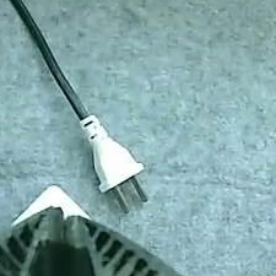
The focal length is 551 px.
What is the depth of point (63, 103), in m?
0.30
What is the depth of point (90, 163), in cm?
29.3
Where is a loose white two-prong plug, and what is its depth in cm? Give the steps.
Location: (112, 165)
Edge pixels: (98, 175), (127, 148)
Size in the image = sqrt((127 - 98)^2 + (175 - 148)^2) = 40 px
True size ≈ 2.1 cm
Depth = focal length * true size / size in the image = 551 * 2.1 / 40 = 28.9 cm
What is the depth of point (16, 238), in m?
0.11
